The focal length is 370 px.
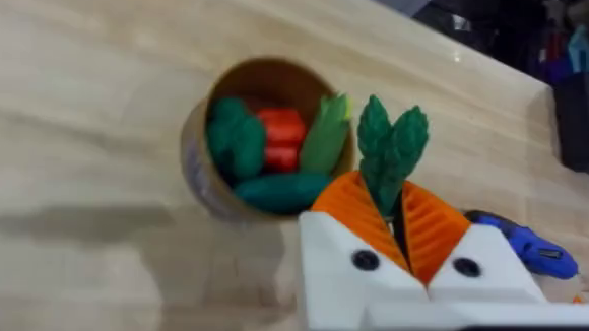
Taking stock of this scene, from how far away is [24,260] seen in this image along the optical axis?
0.936ft

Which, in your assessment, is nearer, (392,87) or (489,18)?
(392,87)

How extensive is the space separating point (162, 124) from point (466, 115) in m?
0.443

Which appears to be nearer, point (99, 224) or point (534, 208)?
point (99, 224)

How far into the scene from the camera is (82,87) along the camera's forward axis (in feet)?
1.089

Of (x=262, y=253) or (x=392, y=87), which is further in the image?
(x=392, y=87)

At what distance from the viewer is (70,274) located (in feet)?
0.975

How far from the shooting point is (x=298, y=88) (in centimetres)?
35.2

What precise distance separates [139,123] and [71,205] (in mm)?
94

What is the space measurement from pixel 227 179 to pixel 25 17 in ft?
0.753

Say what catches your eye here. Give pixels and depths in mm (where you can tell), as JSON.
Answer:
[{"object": "bucket", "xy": [199, 161], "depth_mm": 289}, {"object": "small dark-green vegetable", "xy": [390, 141]}]

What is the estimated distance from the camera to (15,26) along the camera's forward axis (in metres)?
0.317

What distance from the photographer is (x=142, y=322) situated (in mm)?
312

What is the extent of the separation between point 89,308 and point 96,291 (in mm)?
13

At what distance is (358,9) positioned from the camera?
20.15 inches

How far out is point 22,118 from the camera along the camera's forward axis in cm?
30.6

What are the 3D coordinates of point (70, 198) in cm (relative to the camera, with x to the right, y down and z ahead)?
(-19.0, 2.8, 30.9)

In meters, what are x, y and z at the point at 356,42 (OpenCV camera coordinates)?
(0.083, -0.164, 0.498)
